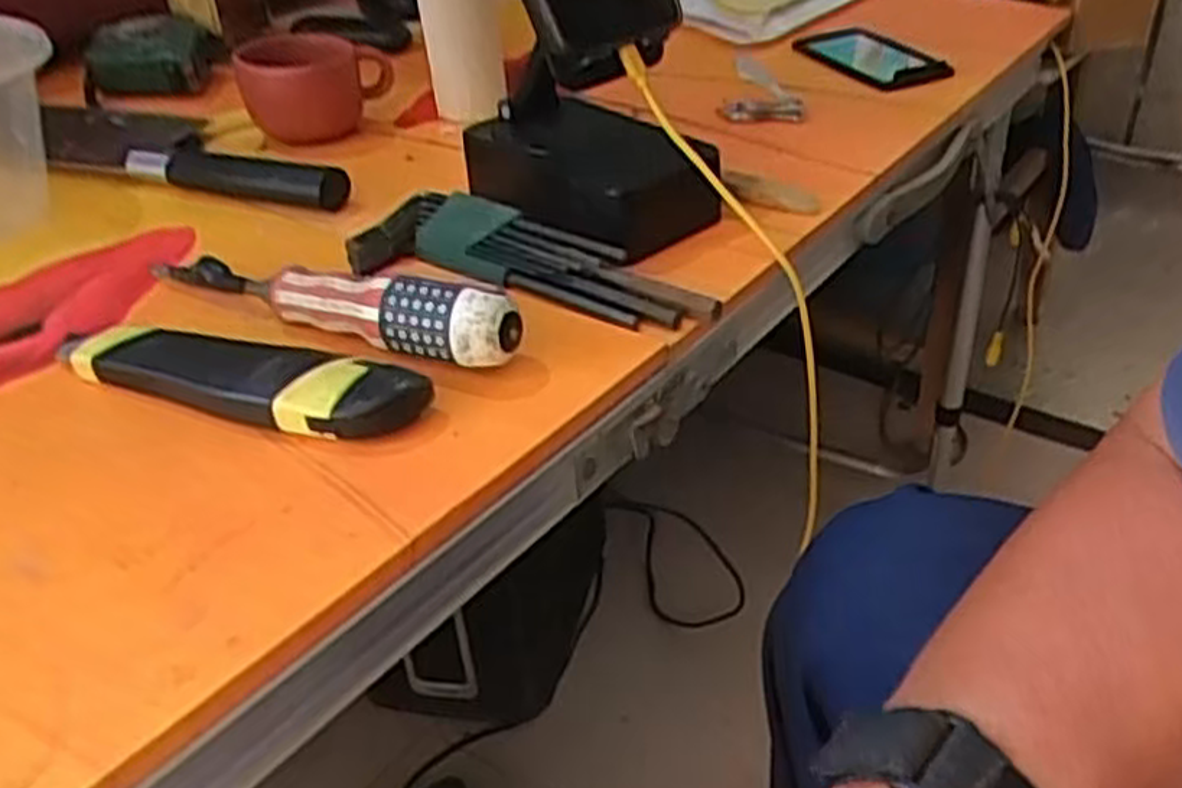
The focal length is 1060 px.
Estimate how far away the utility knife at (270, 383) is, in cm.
40.5
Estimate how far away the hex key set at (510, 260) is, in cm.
49.6
